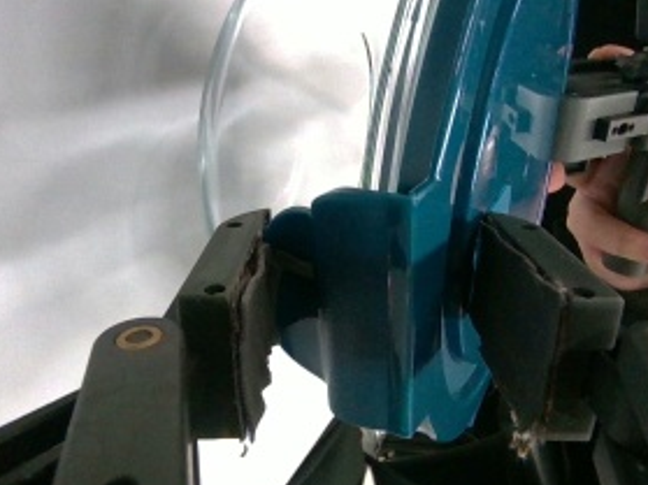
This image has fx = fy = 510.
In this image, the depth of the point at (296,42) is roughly 0.263m.
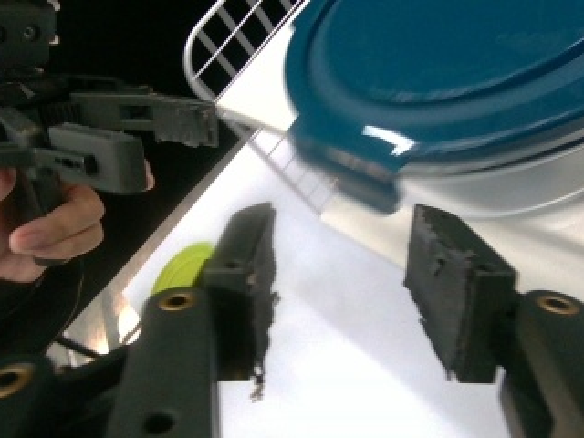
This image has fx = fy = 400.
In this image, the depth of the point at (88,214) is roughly 0.265m.
